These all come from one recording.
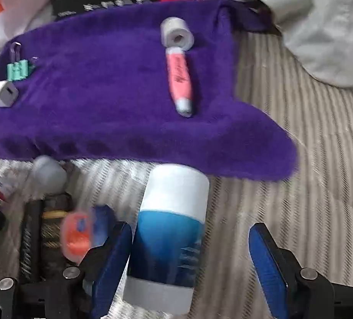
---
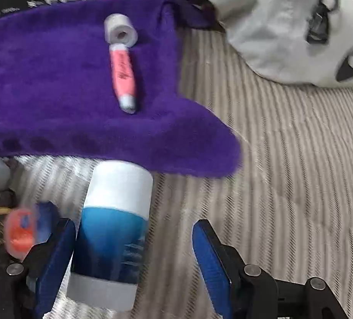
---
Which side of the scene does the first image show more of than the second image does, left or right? left
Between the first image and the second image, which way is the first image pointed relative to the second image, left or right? left
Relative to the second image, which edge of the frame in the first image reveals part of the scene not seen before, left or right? left
